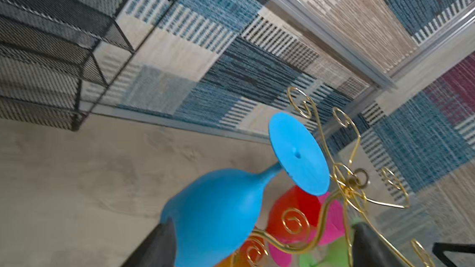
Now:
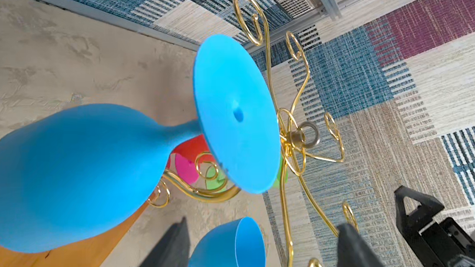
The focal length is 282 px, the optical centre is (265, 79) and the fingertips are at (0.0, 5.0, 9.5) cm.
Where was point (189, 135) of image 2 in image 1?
[273, 174]
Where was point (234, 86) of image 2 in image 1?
[290, 138]
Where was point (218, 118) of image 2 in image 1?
[283, 152]
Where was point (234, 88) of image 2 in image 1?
[291, 139]
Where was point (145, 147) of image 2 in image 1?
[248, 187]
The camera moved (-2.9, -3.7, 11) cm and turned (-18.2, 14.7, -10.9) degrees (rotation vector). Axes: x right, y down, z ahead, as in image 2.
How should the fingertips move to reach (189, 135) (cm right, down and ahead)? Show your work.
Same point in image 1: (273, 174)
Lens distortion: small, but non-square pixels can throw off triangulation
Estimated depth ≈ 15.8 cm
Right of the camera ≈ -4.2 cm
Down from the camera ≈ 2.9 cm
Offset = (right, down, depth) - fingertips = (-4.2, 2.9, 15.8) - (0.0, 5.0, 9.5) = (-4.2, -2.1, 6.3) cm
Between the fingers? no
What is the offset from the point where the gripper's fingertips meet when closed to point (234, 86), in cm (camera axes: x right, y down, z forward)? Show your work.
Same point in image 1: (290, 138)
Lens distortion: small, but non-square pixels can throw off triangulation
Estimated depth ≈ 13.2 cm
Right of the camera = (x - centre x) · depth / focal length = (234 - 265) · 13.2 / 282 = -1.5 cm
Down from the camera = (y - centre y) · depth / focal length = (86 - 79) · 13.2 / 282 = 0.3 cm
Offset = (right, down, depth) - fingertips = (-1.5, 0.3, 13.2) - (0.0, 5.0, 9.5) = (-1.5, -4.7, 3.7) cm
Between the fingers? no
